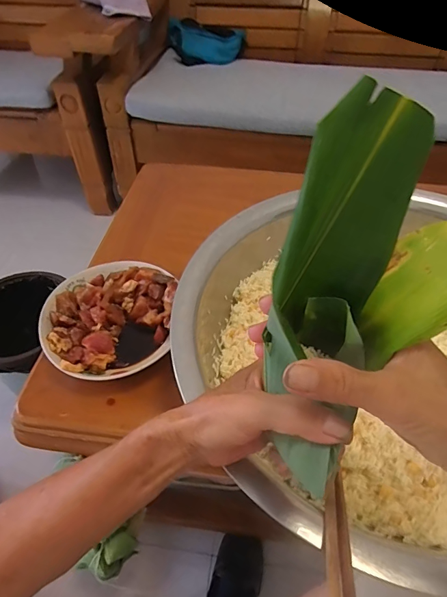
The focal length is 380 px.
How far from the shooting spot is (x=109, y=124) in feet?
3.597

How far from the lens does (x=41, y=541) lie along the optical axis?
0.786 ft

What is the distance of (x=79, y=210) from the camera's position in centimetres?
144.6

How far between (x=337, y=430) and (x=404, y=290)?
80 millimetres

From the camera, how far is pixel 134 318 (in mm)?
484

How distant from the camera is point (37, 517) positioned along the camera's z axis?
243 millimetres

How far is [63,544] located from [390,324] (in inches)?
9.54

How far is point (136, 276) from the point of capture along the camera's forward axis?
50.9 cm

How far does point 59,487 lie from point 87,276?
1.049ft

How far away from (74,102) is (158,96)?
240mm

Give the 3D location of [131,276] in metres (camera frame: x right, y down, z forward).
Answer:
(-0.124, -0.030, 0.514)

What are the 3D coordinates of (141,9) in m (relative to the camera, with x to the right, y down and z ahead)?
(-0.230, -0.812, 1.078)

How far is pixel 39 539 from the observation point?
0.240m

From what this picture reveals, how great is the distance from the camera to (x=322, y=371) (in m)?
0.182

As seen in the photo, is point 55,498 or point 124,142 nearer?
point 55,498

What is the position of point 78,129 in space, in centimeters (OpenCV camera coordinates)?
(-43.3, -50.4, 114.5)

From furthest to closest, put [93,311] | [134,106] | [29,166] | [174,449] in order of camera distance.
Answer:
[29,166]
[134,106]
[93,311]
[174,449]

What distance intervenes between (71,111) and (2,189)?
0.808 m

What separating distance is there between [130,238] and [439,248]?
1.662 feet

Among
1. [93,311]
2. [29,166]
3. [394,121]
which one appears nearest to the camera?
[394,121]

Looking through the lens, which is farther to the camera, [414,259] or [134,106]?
[134,106]

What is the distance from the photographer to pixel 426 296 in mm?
184

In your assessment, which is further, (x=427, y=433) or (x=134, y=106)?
(x=134, y=106)
